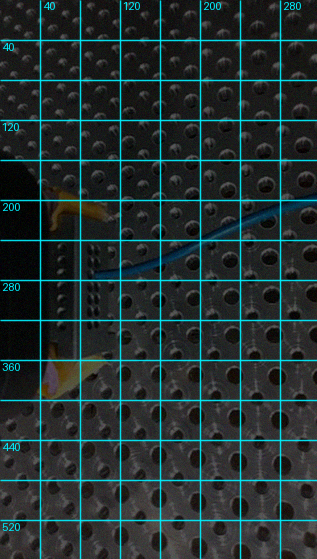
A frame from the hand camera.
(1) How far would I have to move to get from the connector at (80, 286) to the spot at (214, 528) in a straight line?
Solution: 15.2 centimetres
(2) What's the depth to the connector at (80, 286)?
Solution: 10.8 centimetres
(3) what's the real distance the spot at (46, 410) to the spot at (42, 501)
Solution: 4.8 centimetres
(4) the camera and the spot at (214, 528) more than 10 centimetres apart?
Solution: yes
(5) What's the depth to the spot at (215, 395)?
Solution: 20.5 centimetres
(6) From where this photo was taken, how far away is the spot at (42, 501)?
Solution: 22.0 centimetres
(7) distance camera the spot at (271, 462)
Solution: 18.8 centimetres
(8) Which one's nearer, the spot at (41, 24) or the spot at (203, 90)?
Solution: the spot at (203, 90)
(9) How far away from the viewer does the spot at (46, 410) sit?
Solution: 23.0 centimetres
